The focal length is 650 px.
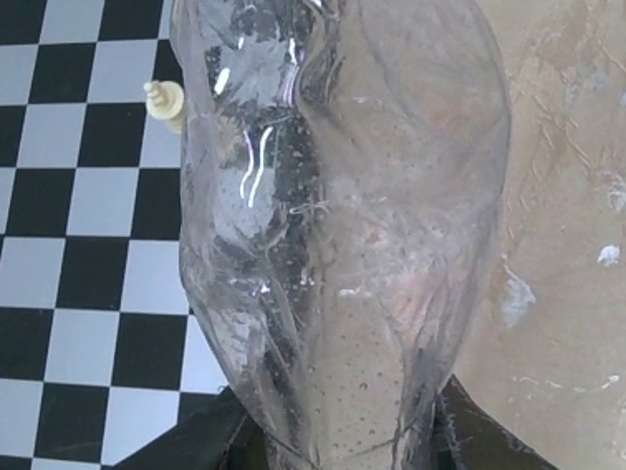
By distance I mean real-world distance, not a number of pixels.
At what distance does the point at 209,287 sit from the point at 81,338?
0.262 metres

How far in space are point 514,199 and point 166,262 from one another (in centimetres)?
16.9

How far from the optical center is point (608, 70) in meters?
0.301

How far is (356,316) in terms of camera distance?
80 mm

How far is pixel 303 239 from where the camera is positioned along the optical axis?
79 mm

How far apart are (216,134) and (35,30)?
34.0 centimetres

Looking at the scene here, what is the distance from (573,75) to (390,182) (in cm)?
26.5

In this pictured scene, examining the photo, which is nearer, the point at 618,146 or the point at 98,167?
the point at 618,146

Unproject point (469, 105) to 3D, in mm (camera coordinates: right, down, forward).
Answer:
(21, -17, 83)

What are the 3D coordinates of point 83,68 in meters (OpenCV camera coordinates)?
(-0.120, -0.088, 0.360)

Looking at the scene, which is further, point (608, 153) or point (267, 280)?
point (608, 153)

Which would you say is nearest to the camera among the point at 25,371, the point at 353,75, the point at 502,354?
the point at 353,75

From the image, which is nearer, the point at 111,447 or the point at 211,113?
the point at 211,113

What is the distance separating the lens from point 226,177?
8.1cm

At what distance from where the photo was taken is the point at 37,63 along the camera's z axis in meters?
0.369

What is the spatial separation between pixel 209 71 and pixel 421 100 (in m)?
0.026

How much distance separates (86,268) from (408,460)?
273 mm

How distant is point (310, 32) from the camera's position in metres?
0.077

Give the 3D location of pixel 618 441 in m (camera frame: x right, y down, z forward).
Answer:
(0.132, 0.089, 0.263)

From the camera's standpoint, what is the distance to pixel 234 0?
80 millimetres

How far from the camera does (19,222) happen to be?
1.143ft

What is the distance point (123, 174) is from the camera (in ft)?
1.108

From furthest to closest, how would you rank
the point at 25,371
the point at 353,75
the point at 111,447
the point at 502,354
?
the point at 25,371
the point at 111,447
the point at 502,354
the point at 353,75
